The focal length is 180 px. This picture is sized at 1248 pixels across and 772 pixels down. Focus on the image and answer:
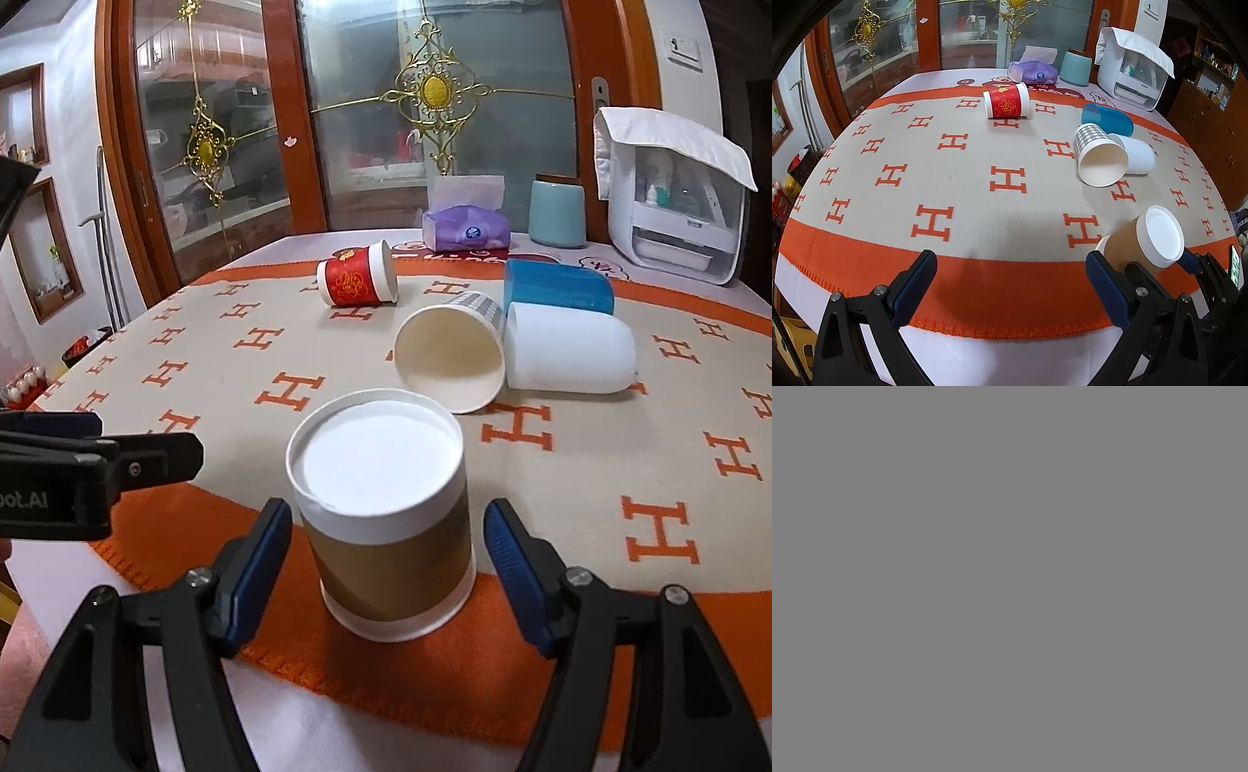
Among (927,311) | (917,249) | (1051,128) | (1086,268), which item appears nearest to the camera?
(1086,268)

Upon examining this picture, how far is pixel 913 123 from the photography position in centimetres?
31.2

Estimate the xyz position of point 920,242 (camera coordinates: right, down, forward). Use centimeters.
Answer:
(-9.4, 4.4, 17.7)

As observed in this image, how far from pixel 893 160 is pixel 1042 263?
10.36 inches

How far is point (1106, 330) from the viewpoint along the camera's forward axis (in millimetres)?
131

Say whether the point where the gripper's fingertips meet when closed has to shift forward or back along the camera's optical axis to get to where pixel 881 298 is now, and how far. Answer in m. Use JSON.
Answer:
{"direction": "back", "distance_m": 0.072}

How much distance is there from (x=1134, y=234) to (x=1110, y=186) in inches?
5.55

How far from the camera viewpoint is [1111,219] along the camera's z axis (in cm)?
21.1

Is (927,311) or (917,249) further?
(917,249)

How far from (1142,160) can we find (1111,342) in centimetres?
26.0

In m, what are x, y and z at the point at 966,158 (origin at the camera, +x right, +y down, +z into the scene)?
(-0.061, -0.061, 0.254)

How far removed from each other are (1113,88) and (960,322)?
74.7 cm

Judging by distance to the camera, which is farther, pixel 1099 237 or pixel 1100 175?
pixel 1100 175

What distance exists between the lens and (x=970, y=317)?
139 millimetres

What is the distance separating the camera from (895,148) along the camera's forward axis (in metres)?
0.264

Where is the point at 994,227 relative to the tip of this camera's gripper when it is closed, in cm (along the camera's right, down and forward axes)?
(-1.5, -0.7, 6.5)

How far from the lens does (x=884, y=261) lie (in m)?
0.158

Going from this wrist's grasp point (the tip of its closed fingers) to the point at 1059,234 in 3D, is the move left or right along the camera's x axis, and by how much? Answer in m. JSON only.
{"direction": "right", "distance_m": 0.055}

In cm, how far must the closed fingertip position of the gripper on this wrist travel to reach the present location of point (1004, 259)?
5.0

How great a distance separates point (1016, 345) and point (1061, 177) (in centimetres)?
21.3

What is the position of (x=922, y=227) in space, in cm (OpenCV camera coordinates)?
(-9.7, 2.9, 18.7)

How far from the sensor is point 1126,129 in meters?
0.295

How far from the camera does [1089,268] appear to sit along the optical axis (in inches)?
4.10

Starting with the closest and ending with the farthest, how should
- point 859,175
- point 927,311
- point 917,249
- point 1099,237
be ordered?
1. point 927,311
2. point 917,249
3. point 1099,237
4. point 859,175

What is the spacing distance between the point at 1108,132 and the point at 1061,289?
293mm

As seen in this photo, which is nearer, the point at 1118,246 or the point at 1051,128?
the point at 1118,246

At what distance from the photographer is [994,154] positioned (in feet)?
0.866
